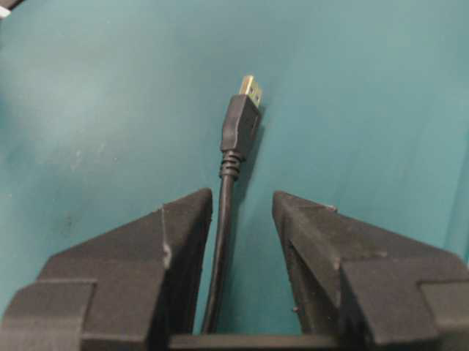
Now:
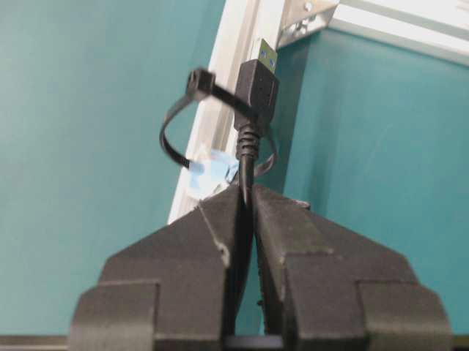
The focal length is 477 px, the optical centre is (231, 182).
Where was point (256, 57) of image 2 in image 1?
moved
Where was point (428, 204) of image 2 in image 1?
out of view
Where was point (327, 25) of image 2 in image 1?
out of view
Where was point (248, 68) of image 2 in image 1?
moved
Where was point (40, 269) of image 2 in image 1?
out of view
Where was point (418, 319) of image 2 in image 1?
on the gripper
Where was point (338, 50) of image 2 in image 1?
out of view
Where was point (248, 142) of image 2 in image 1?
moved
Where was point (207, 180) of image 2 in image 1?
out of view
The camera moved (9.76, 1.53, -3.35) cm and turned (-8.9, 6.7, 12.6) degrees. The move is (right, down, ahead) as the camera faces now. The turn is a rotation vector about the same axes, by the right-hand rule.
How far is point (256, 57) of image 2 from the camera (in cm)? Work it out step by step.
Same point in image 1: it moved, so can't triangulate
Estimated depth ≈ 16.1 cm
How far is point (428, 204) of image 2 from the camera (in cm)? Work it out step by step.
Same point in image 1: out of view, so can't triangulate
Estimated depth ≈ 24.3 cm
